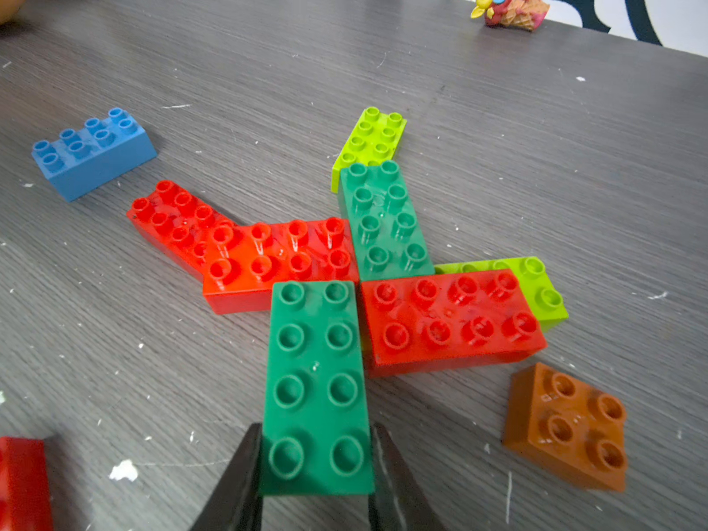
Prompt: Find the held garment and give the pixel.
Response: I'd need a view that shows the held garment, and this one doesn't.

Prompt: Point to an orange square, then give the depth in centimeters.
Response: 565,425, 11.8 cm

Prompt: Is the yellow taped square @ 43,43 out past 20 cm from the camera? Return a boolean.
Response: I can't answer that: there isn't a yellow taped square in the photo.

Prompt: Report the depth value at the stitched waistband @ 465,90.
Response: The camera can't see the stitched waistband from here.

